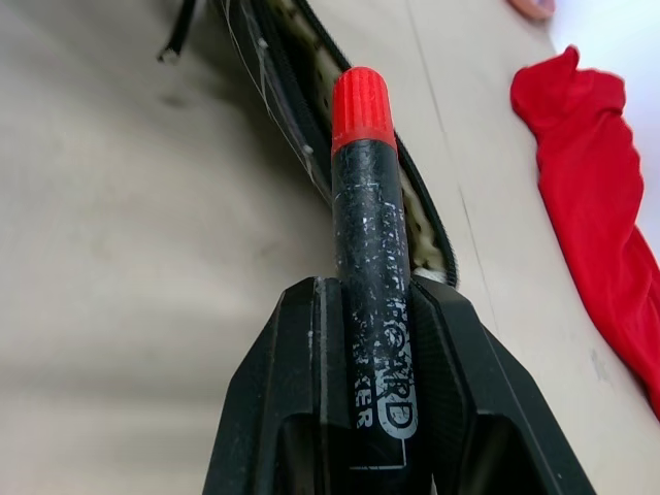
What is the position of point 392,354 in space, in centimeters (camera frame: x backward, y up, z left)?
(-7.5, -2.0, -1.2)

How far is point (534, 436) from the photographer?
0.184 ft

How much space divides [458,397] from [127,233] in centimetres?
15.3

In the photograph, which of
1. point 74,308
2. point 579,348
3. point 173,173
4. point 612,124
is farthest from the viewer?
point 612,124

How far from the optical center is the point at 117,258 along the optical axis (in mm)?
164

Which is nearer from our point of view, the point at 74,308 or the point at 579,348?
the point at 74,308

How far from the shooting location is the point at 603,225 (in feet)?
1.428

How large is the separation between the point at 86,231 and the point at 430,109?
1.004ft

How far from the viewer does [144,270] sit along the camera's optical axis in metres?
0.168

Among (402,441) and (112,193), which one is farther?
(112,193)

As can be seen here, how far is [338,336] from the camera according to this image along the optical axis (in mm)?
72

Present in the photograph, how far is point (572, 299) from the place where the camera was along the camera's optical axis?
1.276ft

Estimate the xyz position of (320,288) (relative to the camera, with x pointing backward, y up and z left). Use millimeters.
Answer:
(-84, -8, 1)

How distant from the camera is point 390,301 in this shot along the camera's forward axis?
82 mm

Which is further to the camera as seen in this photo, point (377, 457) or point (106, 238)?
point (106, 238)

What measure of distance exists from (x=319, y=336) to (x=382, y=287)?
0.020 metres

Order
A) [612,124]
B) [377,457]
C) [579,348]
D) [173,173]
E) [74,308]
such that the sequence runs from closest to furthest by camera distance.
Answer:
1. [377,457]
2. [74,308]
3. [173,173]
4. [579,348]
5. [612,124]

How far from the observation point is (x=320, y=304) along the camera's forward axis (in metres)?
0.078

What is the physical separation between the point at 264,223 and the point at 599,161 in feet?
1.454

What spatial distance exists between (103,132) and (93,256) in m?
0.060

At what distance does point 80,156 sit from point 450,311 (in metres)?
0.169

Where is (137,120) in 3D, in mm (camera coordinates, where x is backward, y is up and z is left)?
(-192, 60, 89)

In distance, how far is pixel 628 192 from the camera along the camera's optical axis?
457 mm
